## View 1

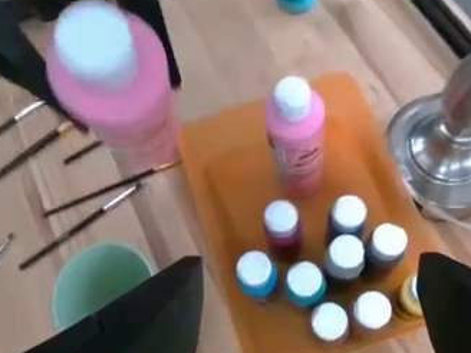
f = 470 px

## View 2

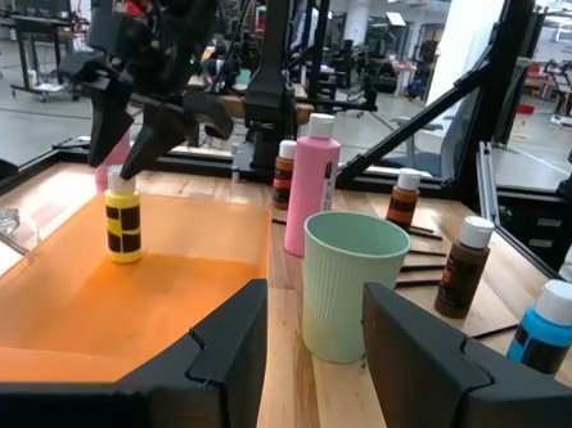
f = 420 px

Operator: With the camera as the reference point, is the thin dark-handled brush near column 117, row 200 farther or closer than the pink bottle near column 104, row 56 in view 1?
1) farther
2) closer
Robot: 1
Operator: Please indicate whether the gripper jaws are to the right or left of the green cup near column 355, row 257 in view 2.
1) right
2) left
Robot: 2
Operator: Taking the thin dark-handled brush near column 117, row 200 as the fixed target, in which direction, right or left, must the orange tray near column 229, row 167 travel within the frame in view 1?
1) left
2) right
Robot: 1
